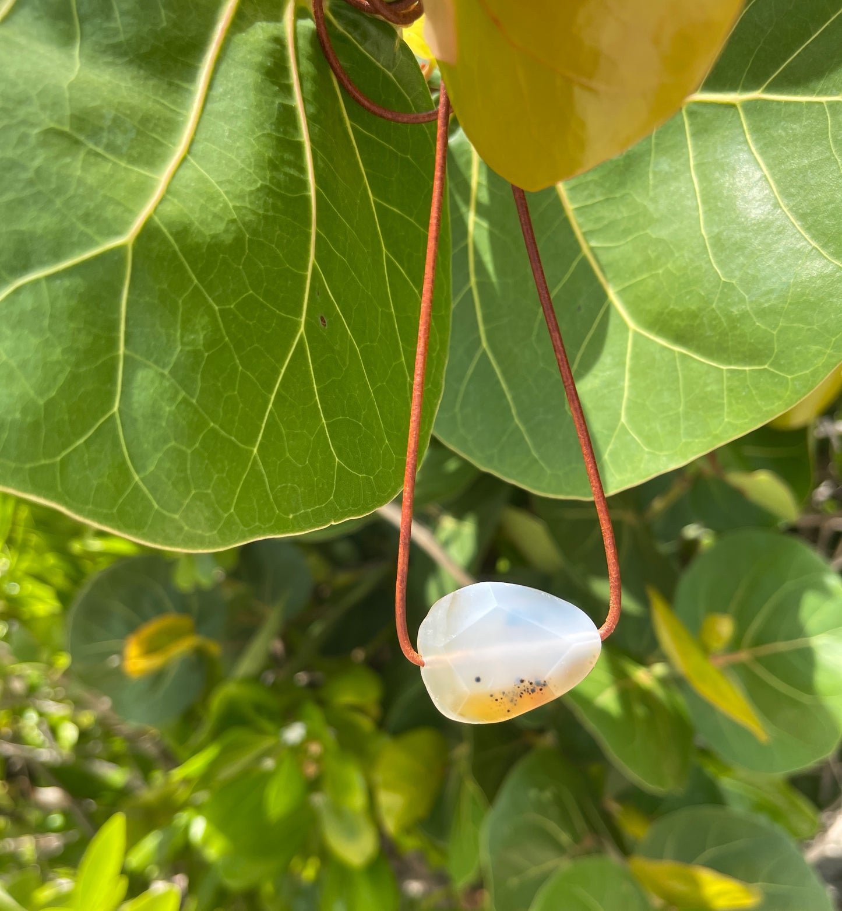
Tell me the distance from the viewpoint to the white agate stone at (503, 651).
~0.161m

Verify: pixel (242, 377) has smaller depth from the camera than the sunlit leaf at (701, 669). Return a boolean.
true

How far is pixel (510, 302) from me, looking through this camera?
~0.270m

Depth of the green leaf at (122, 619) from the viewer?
~0.548m

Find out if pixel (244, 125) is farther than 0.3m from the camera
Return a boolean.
false

